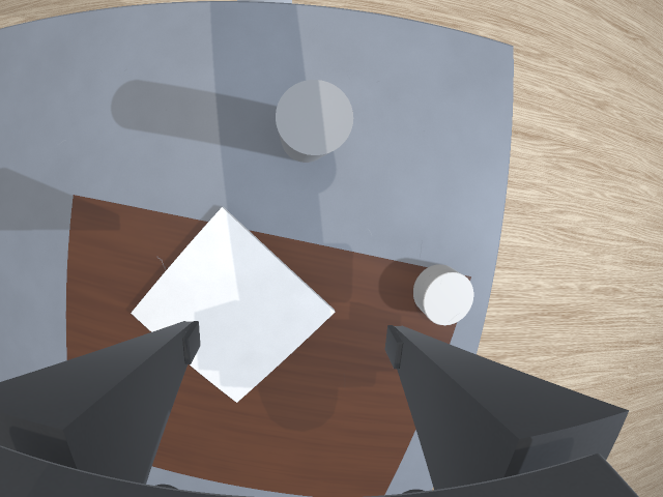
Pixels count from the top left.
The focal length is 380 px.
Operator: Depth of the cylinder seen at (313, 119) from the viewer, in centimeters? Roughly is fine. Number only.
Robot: 15
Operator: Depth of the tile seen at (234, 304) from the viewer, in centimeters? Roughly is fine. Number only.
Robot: 25
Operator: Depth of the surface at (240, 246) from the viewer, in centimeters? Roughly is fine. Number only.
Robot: 24
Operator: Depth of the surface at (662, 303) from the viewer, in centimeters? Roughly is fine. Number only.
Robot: 135
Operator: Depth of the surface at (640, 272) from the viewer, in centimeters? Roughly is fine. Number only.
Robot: 129
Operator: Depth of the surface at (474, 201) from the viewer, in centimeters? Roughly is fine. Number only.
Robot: 25
